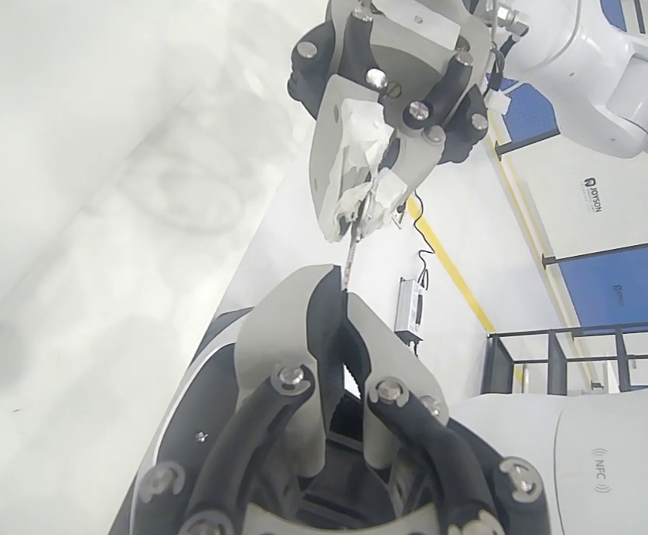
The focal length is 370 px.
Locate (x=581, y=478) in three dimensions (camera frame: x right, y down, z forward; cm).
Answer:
(23.0, 18.8, 29.2)

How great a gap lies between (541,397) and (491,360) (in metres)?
2.071

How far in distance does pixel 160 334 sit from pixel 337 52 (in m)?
0.193

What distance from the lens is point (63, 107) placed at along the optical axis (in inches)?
8.76

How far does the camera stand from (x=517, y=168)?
3.197 meters

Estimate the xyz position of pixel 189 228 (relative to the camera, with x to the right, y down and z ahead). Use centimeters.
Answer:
(-9.6, -2.8, 27.4)

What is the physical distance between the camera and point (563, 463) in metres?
0.310

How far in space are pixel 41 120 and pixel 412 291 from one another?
1.519 metres

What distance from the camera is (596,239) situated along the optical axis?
3.355 meters

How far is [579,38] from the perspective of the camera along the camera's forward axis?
0.296 metres

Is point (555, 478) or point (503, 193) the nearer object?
point (555, 478)

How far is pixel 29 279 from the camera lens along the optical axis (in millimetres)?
196

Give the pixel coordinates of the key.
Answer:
(352,251)

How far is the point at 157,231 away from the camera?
25.5 cm

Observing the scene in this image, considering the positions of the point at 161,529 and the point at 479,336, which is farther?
the point at 479,336

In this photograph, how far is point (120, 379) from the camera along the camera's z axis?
0.219 meters

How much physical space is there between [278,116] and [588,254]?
13.576 ft

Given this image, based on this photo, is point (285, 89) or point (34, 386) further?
point (285, 89)
